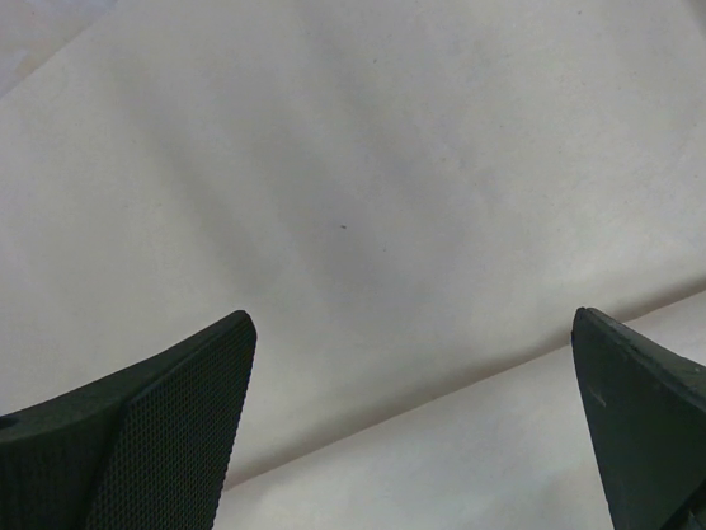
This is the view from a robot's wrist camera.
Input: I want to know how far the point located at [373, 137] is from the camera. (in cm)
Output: 23.9cm.
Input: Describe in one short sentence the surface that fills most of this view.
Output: It is a plain, pale off-white surface with soft shadows and a few tiny dark specks.
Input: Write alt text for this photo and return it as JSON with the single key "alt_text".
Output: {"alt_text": "Two dark gripper fingers held open in front of a pale surface crossed by a diagonal edge."}
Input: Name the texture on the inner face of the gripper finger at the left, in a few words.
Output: A fine grid of small bumps
